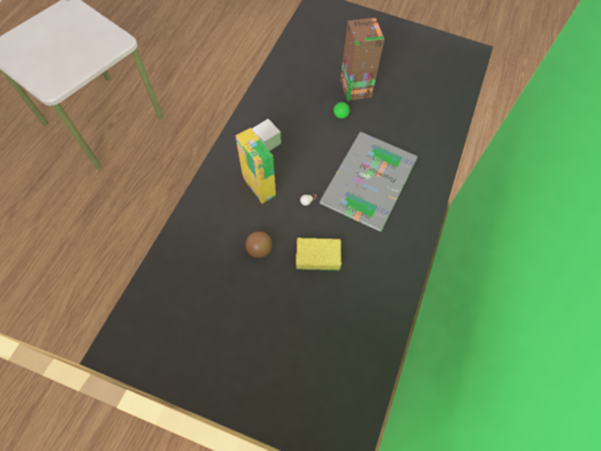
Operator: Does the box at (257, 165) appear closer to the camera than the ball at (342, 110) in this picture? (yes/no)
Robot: yes
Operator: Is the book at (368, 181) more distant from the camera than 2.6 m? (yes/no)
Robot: no
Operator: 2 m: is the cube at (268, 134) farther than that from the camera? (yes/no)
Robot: no
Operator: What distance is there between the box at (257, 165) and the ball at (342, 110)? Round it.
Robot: 0.34 m
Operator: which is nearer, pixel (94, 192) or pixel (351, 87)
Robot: pixel (351, 87)
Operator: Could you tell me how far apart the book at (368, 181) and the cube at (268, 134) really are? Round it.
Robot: 0.26 m
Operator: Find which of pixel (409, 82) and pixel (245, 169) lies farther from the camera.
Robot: pixel (409, 82)
